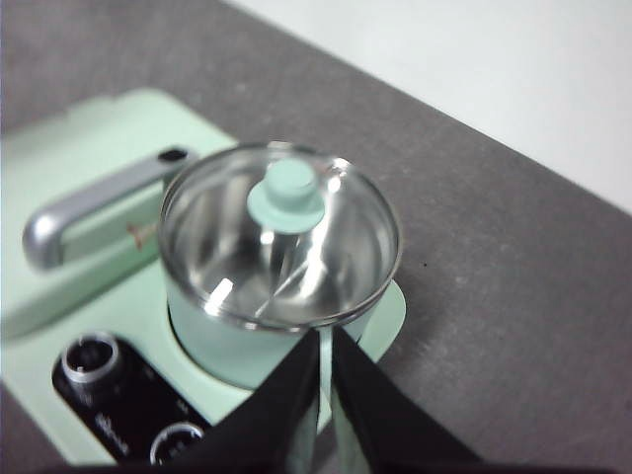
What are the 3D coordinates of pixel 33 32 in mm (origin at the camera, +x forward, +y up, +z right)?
(654, 300, -428)

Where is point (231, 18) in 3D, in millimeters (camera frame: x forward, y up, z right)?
(795, 387, -164)

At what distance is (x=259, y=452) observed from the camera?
0.223 ft

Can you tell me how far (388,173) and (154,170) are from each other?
33.1 centimetres

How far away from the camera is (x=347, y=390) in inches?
3.46

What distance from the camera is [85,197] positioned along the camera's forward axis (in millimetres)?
302

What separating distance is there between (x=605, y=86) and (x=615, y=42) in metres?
0.05

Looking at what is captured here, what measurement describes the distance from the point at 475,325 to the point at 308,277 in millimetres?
193

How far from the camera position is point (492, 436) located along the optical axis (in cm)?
37.3

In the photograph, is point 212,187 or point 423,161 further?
point 423,161

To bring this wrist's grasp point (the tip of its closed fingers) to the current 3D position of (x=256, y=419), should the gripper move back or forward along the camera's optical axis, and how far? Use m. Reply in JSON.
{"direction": "back", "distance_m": 0.046}

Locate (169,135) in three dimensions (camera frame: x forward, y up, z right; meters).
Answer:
(0.417, 0.093, -0.144)

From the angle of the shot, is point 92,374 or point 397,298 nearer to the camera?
point 92,374

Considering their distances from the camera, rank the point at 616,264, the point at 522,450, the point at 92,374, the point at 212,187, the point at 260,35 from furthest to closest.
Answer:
the point at 260,35, the point at 616,264, the point at 522,450, the point at 212,187, the point at 92,374

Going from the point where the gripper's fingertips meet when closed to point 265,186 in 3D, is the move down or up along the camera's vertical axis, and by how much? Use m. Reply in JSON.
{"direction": "up", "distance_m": 0.060}

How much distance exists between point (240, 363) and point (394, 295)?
15.6 cm

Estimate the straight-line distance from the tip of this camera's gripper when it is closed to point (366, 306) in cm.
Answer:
14.2

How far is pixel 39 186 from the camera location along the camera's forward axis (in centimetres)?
34.9

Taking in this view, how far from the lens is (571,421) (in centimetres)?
39.5

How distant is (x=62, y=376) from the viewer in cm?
28.7

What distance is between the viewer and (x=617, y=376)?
433 mm

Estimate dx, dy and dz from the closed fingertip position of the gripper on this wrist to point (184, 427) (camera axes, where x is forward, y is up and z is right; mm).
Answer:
(142, -84, -84)

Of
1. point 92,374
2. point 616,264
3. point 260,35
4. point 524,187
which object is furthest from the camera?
point 260,35

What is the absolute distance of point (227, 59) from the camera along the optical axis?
699 mm

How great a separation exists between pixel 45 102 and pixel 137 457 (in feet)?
1.55

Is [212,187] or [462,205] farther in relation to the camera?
[462,205]

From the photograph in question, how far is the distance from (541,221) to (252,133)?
390 mm
